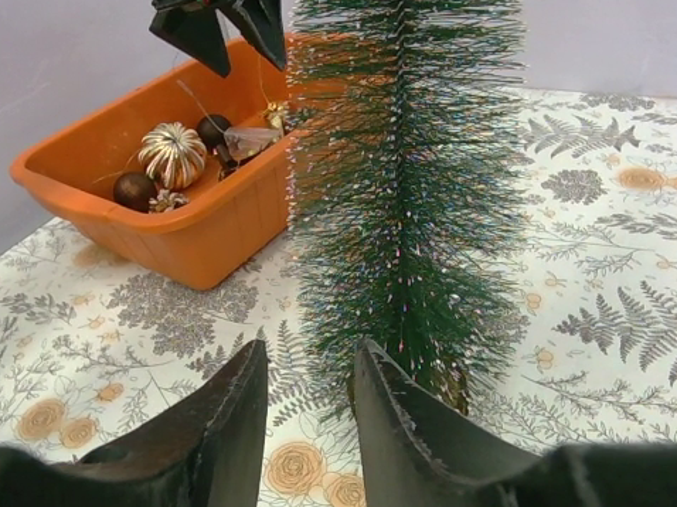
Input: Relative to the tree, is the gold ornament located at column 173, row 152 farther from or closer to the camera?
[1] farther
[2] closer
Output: [1] farther
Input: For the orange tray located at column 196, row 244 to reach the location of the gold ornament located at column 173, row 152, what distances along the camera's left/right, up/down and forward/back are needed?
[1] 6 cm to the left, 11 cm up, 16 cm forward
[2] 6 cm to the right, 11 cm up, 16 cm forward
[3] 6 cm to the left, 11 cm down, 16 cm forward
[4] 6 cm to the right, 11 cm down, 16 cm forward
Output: [1] 6 cm to the left, 11 cm up, 16 cm forward
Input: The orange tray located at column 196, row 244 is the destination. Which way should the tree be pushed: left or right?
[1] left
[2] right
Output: [1] left
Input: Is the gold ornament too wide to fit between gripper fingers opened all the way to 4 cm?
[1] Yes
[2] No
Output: [1] Yes
